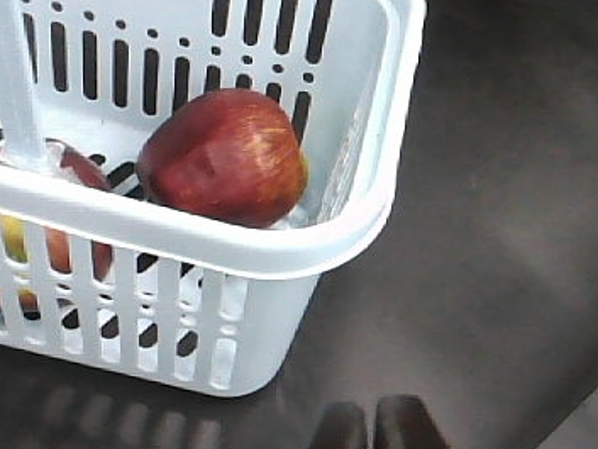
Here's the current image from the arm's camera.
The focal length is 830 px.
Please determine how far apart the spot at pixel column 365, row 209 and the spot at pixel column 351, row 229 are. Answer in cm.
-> 1.0cm
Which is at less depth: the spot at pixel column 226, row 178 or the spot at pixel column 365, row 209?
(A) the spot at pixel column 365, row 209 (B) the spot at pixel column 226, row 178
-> A
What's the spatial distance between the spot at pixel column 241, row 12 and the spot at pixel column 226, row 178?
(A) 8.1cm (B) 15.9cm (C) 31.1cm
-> A
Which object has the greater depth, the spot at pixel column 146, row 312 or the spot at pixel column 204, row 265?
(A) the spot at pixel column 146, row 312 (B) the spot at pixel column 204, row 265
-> A
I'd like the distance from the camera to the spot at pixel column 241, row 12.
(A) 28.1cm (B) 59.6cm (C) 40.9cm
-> C
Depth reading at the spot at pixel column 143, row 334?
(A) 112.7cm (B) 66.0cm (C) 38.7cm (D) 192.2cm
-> C
